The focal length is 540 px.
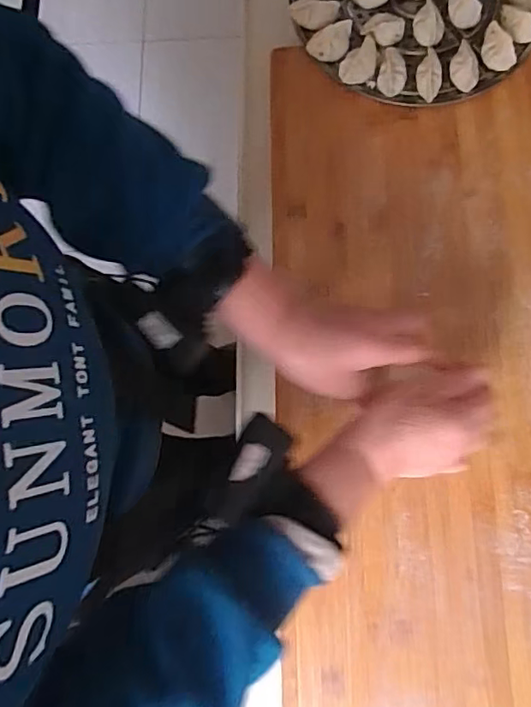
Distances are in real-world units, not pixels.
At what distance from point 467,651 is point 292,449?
0.795 ft

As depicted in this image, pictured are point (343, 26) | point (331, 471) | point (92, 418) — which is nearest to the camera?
point (92, 418)

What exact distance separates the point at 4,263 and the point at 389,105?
1.255 feet

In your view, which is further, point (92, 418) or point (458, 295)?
point (458, 295)

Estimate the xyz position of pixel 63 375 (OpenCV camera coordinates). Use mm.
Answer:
(-90, 6, 286)

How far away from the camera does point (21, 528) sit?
0.254 m

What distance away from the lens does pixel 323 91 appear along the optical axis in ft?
1.650

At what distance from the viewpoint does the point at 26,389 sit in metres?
0.265

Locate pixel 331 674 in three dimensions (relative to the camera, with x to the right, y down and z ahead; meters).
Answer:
(0.062, 0.252, 0.470)

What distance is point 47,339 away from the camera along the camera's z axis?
0.920 feet

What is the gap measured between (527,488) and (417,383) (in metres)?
0.163

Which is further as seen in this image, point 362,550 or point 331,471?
point 362,550

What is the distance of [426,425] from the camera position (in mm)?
352

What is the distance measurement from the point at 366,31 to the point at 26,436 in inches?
17.96

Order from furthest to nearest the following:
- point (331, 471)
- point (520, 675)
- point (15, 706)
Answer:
point (520, 675), point (331, 471), point (15, 706)

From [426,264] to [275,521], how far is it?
261 millimetres

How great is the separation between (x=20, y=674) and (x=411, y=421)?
22.7 centimetres

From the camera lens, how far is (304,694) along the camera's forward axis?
474 mm

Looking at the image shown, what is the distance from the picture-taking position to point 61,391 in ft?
0.925

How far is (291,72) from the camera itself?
505 millimetres

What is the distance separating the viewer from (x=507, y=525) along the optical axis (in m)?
0.444

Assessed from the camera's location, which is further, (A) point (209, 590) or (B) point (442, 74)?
(B) point (442, 74)

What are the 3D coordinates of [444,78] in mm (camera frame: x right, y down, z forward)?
(179, -278, 478)
